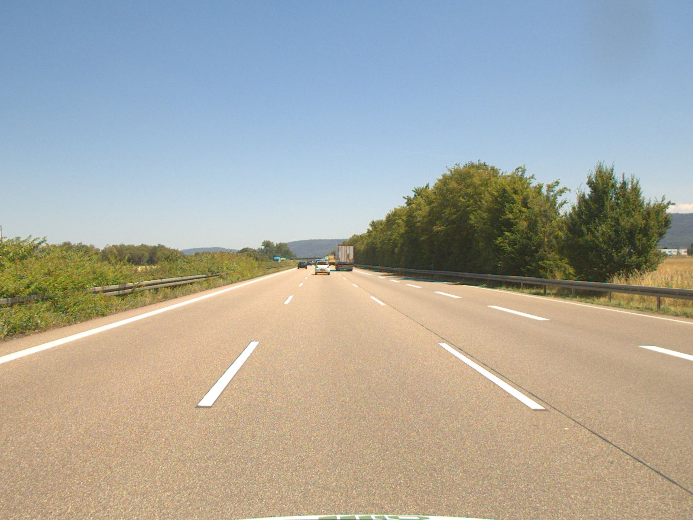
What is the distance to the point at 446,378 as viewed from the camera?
30.6ft

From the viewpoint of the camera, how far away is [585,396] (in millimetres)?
8108

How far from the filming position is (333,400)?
7.73 meters

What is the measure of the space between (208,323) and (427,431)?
453 inches

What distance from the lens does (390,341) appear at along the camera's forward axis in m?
13.8

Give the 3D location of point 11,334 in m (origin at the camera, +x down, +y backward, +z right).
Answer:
(1.39, -13.58, -6.54)

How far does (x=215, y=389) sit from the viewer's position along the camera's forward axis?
834cm

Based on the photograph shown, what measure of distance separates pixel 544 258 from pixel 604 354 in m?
30.1

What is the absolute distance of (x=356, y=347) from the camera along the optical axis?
41.4ft

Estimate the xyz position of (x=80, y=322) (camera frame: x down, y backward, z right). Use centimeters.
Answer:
(143, -1682, -643)

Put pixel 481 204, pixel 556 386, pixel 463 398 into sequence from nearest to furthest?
pixel 463 398, pixel 556 386, pixel 481 204

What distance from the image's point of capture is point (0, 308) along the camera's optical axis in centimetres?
1389

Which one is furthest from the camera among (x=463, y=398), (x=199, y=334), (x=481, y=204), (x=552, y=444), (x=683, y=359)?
(x=481, y=204)

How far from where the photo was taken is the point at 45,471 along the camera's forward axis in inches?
196

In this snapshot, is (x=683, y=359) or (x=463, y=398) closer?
(x=463, y=398)

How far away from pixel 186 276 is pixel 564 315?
19.0 meters

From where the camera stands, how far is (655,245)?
33.2m

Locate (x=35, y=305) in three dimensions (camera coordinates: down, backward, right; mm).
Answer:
(942, -15103, -6761)

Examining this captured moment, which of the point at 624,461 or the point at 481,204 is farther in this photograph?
the point at 481,204

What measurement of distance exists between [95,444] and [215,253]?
43.8 metres

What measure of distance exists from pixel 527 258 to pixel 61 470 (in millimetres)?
39931

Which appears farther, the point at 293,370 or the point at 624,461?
the point at 293,370

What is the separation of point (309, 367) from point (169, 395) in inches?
112
